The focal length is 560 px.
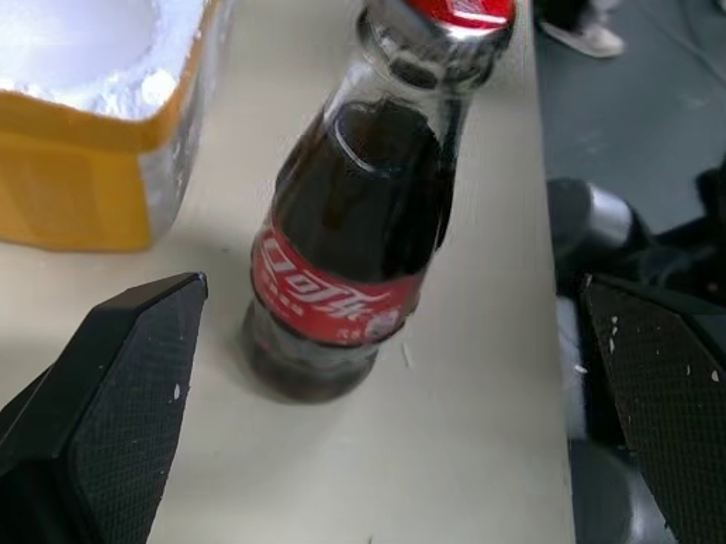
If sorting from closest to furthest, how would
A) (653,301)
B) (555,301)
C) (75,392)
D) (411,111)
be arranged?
(75,392)
(653,301)
(411,111)
(555,301)

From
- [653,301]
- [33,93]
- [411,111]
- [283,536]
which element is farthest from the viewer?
[283,536]

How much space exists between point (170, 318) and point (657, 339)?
0.237 feet

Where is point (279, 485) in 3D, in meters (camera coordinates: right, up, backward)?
(-0.031, -0.079, -0.207)

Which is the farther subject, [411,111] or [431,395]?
[431,395]

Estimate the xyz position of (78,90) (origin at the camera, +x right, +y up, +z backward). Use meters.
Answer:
(-0.083, 0.053, -0.155)

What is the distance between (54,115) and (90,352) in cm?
11.4

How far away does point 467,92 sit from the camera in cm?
11.0

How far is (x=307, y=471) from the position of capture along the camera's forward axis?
0.694 ft

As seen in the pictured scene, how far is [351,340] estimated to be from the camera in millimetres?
169

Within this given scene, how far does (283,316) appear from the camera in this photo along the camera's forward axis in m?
0.168

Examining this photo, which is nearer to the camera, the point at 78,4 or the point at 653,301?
the point at 653,301

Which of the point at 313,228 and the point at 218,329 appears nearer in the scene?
the point at 313,228

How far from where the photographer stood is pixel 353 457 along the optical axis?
218mm

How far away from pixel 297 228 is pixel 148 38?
0.299 feet

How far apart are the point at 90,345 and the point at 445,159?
0.087 metres

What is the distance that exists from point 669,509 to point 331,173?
91 mm

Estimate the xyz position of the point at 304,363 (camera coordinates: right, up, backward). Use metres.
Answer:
(-0.020, -0.031, -0.189)

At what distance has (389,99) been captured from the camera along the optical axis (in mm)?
113

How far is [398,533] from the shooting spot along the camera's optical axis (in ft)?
0.688

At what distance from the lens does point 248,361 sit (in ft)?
0.737

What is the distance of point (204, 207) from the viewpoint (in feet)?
0.828

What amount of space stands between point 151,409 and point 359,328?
9.2 cm
